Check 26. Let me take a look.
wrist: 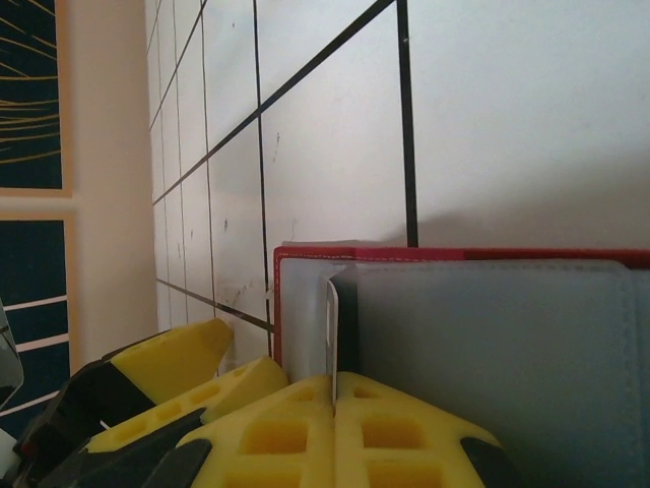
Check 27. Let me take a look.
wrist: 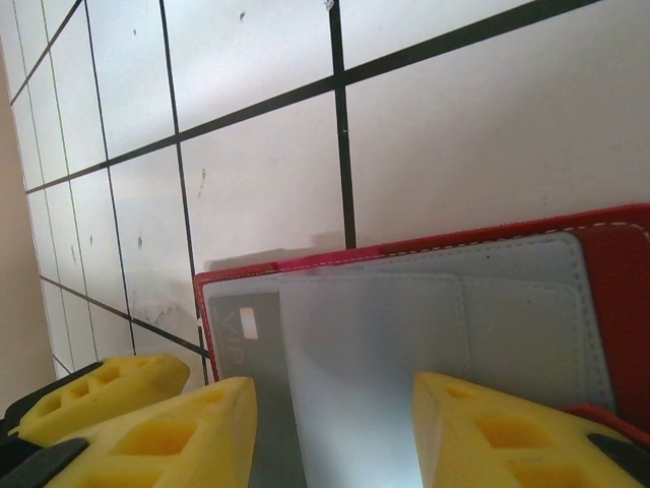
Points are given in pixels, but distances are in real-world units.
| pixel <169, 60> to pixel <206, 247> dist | 0.08 meters |
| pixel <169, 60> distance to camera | 0.18 meters |
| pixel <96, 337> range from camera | 0.33 meters |
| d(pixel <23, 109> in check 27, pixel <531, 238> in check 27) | 0.51 meters |
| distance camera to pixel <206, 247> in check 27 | 0.17 meters |
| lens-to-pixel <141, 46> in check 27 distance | 0.19 meters |
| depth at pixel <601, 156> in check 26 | 0.06 meters |
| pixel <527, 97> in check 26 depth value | 0.07 meters |
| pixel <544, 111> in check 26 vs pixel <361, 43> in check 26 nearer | pixel <544, 111> in check 26 |
